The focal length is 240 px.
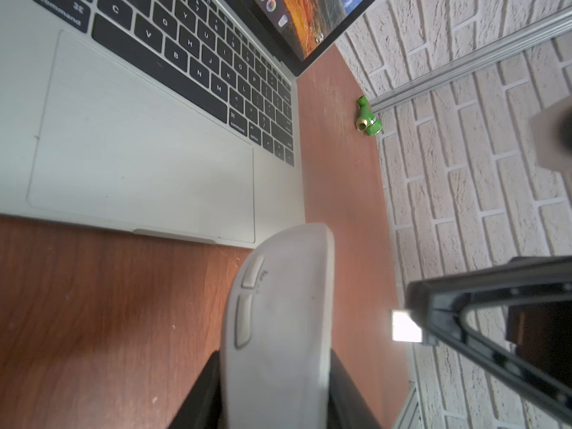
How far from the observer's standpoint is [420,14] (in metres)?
0.543

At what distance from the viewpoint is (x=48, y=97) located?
108 mm

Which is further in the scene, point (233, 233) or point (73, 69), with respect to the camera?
point (233, 233)

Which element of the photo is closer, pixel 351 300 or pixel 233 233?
pixel 233 233

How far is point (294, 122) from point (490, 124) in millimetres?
573

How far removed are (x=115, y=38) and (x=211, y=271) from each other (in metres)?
0.145

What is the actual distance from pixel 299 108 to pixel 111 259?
0.287 meters

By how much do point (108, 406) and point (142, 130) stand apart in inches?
5.37

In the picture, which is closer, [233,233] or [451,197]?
[233,233]

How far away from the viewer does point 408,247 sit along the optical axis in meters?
0.658

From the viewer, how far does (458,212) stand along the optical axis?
61.0 centimetres

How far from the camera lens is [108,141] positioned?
12.5 cm

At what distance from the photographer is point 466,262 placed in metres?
0.581

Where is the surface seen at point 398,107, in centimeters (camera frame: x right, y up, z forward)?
(33.3, 29.6, 74.4)

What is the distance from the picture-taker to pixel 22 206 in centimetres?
9.4

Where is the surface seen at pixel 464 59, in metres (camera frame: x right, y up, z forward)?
(0.448, 0.365, 0.642)

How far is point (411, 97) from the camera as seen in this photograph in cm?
72.4
